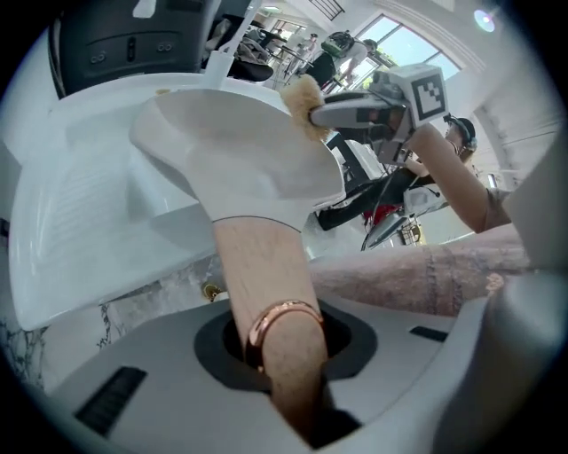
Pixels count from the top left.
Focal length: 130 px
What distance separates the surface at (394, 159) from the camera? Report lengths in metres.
roughly 0.170 metres

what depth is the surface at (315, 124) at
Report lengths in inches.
roughly 5.9 inches

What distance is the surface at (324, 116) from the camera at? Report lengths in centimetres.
roughly 13.6 centimetres

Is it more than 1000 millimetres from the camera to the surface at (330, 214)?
yes

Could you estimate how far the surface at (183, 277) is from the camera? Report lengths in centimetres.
roughly 68.1 centimetres

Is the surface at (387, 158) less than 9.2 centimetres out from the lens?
no

